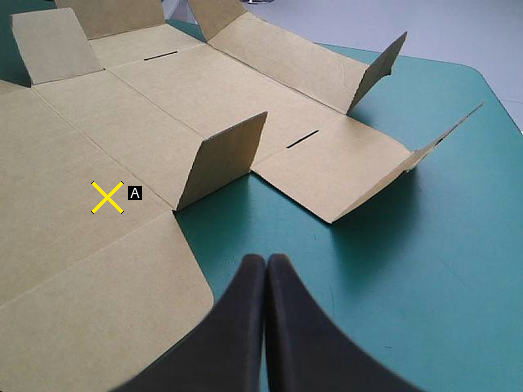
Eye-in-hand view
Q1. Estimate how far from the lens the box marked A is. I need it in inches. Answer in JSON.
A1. {"estimate_in": 14.1}

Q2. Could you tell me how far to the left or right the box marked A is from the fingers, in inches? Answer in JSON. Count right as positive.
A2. {"right_in": -5.4}

